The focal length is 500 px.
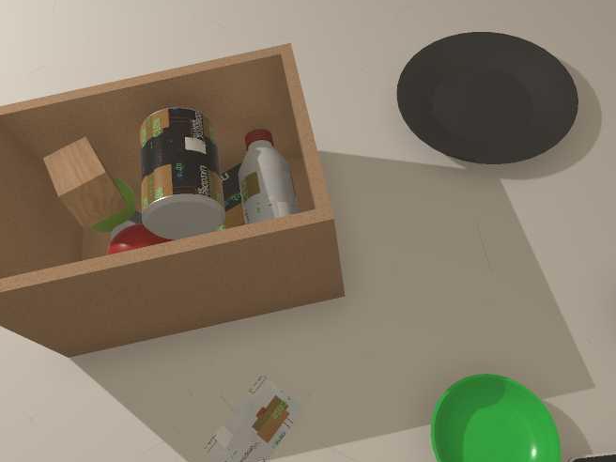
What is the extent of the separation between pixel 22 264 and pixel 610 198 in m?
0.610

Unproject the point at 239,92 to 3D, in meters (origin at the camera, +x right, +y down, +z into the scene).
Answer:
(-0.069, -0.141, 0.510)

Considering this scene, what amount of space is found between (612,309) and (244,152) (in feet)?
1.396

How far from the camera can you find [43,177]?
1.785 ft

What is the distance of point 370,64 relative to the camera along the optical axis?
0.688 m

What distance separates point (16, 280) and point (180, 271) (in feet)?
0.403

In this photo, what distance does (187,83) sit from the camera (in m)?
0.487

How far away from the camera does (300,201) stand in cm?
59.4

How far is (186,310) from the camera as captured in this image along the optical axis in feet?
1.603

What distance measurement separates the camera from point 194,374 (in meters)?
0.516

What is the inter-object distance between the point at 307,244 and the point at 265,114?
0.636ft

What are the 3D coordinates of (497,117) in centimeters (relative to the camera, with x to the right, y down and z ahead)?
(23.4, -14.0, 61.7)

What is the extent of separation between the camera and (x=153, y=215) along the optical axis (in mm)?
442

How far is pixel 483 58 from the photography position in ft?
2.160

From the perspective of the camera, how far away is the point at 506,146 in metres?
0.589

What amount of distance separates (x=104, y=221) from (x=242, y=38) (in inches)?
14.46

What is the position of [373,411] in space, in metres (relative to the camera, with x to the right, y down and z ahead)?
(0.062, 0.171, 0.480)
